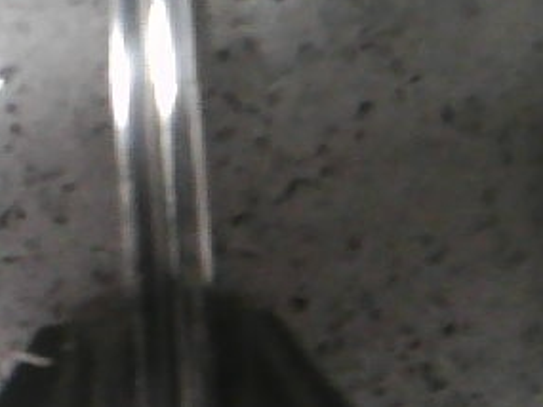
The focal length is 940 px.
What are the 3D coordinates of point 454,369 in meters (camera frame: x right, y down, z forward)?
(0.024, 0.022, 0.134)

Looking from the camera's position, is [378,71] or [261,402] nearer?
[261,402]

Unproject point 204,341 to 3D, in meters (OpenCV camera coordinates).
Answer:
(-0.009, 0.018, 0.125)

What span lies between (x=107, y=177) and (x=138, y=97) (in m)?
0.011

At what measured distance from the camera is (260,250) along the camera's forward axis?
0.123 metres

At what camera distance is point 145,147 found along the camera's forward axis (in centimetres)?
11.5

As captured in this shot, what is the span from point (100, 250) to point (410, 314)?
42 mm

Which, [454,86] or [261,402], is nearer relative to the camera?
[261,402]

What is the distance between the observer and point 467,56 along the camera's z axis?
4.67 inches

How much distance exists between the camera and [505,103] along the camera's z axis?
0.122 meters

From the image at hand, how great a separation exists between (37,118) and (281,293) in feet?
0.129

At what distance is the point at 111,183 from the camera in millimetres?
116

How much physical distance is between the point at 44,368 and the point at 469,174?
0.194ft

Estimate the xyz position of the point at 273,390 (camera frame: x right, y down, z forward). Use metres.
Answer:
(0.000, 0.019, 0.096)

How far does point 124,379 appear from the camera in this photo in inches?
4.95

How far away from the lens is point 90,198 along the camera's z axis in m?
0.117

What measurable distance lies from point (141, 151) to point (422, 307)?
0.142 ft

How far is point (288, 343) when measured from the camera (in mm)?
108

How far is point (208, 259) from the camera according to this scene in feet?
0.398
